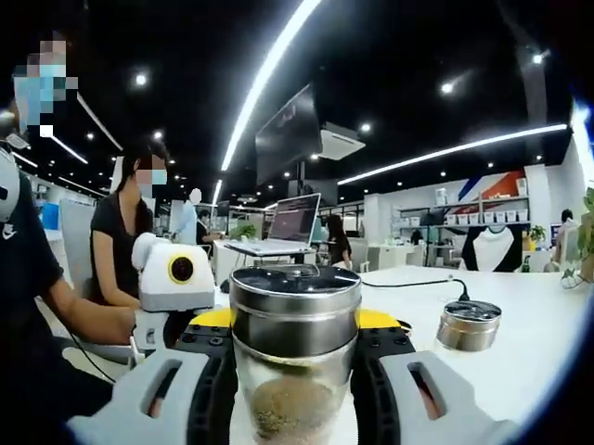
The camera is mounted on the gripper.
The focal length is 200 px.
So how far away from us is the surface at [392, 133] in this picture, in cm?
I'd say 314.6 centimetres.
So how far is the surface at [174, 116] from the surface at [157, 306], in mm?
Around 3931 millimetres.
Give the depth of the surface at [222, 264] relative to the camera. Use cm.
That's 200.2 centimetres.
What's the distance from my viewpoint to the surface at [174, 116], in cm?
Maybe 273.8 centimetres.
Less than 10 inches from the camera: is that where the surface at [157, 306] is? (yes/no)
Yes.
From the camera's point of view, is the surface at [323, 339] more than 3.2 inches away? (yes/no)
No.
